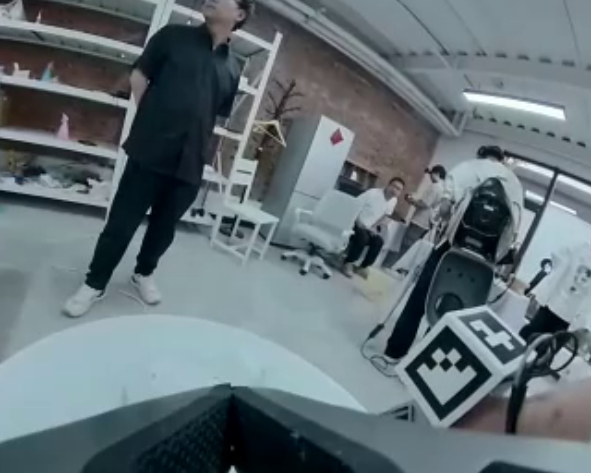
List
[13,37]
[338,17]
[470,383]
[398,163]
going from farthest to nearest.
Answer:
[398,163], [338,17], [13,37], [470,383]

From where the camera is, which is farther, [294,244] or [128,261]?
[294,244]

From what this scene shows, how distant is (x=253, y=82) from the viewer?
266.0cm

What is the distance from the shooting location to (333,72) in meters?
3.295

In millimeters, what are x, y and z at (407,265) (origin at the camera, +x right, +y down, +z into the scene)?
(898, 221, 2245)

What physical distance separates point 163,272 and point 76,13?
2.536 metres

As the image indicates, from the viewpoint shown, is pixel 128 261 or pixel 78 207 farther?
pixel 78 207

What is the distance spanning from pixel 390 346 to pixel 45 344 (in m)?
2.049

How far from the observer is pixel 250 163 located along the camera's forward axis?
250.0 centimetres

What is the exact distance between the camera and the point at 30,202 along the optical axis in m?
1.683

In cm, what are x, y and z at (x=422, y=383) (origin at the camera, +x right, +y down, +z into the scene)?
(10.0, 10.8, 19.6)

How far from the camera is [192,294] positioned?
163.6 cm

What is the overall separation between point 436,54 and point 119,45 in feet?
10.943

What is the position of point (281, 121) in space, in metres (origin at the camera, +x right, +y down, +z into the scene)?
(-0.127, -1.360, 3.200)

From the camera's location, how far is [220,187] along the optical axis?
9.173ft

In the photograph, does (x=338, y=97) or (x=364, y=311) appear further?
(x=338, y=97)

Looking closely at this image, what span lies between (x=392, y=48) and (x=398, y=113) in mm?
993

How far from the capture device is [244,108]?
276.3 centimetres

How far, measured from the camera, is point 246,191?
2627mm

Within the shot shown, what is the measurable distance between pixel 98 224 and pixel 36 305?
115.0 cm

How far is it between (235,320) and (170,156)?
101.1 cm

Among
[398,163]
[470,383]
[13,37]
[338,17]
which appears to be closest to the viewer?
[470,383]

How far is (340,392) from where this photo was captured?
0.393 meters
